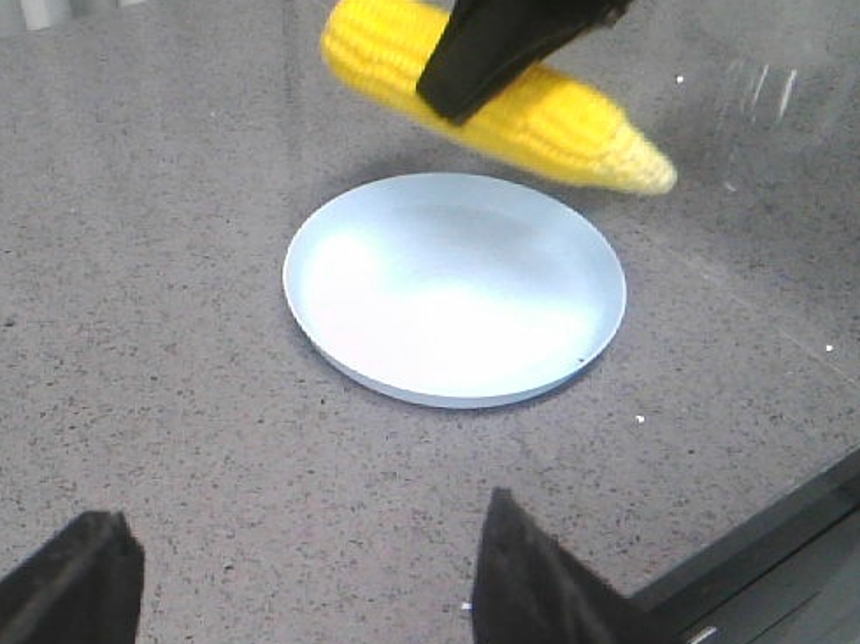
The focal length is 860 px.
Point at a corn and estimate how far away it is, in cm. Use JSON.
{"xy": [550, 125], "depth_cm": 38.7}
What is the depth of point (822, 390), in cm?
42.4
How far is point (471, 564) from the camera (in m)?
0.365
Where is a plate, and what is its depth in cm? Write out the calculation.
Location: (450, 288)
Endpoints: (285, 291), (625, 291)
Size in the image = 625 − 285 = 340 px
True size ≈ 17.9 cm
Depth = focal length × true size ÷ size in the image = 860 × 17.9 ÷ 340 = 45.3 cm
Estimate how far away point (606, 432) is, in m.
0.411
